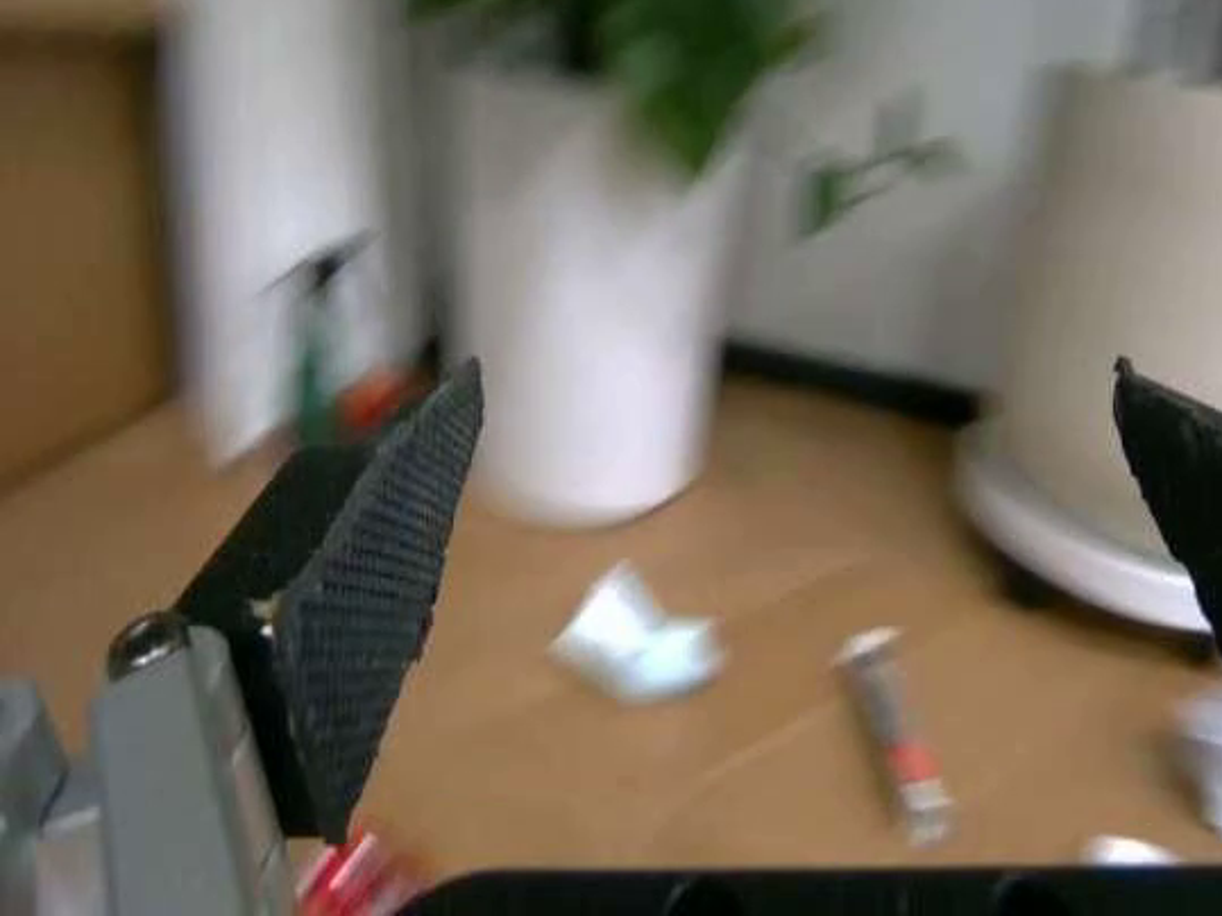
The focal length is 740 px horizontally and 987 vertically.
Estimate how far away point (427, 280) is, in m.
1.269
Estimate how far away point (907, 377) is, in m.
1.386
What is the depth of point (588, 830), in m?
0.598
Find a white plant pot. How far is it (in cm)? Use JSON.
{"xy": [579, 318], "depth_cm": 87.0}
